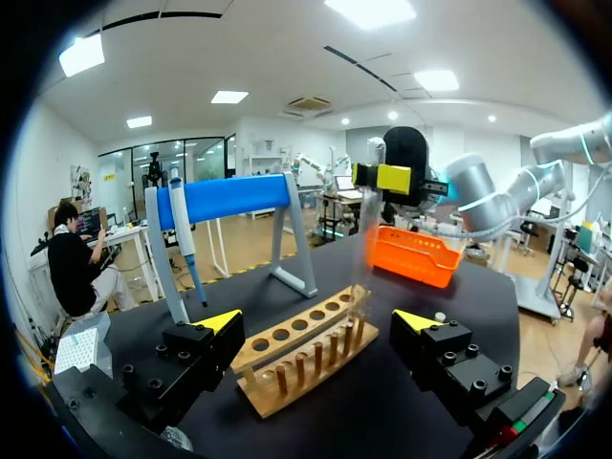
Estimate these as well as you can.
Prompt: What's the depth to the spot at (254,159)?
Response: 443.3 centimeters

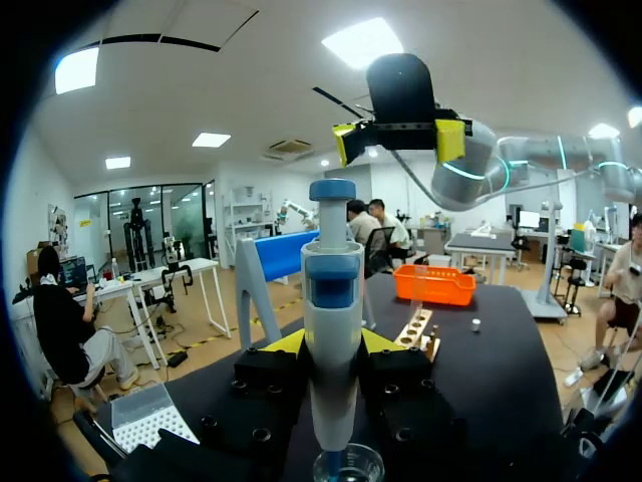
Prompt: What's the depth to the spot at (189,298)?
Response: 271.4 centimeters

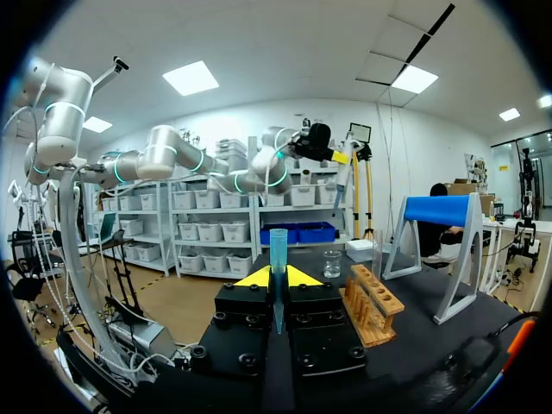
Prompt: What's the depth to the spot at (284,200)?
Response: 217.9 centimeters

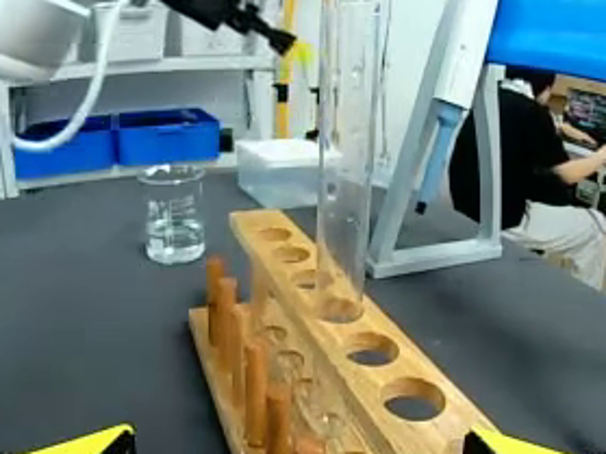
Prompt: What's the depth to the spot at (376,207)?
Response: 60.1 centimeters

